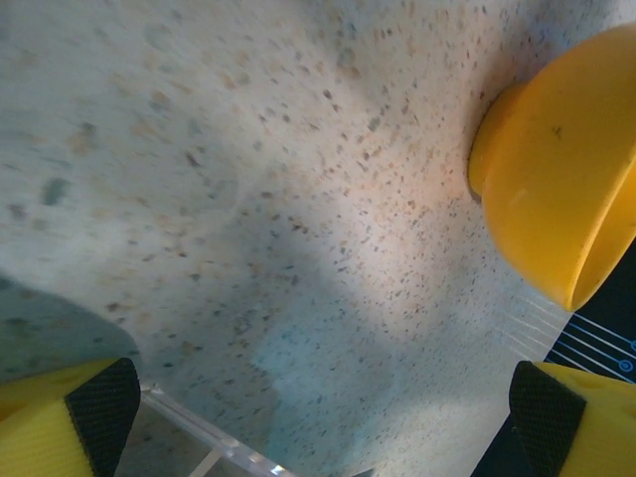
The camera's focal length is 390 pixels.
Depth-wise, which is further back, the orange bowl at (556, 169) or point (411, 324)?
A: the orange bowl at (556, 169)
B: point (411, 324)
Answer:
B: point (411, 324)
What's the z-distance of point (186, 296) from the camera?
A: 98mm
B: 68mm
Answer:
A: 98mm
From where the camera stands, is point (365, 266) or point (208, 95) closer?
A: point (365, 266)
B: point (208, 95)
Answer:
B: point (208, 95)
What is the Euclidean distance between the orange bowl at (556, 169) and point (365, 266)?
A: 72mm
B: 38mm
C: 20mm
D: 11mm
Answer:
A: 72mm
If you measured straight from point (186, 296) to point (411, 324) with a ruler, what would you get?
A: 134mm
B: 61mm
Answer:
A: 134mm
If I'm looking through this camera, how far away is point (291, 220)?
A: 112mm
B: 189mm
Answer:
A: 112mm
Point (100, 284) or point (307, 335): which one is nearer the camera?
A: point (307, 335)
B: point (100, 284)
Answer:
B: point (100, 284)
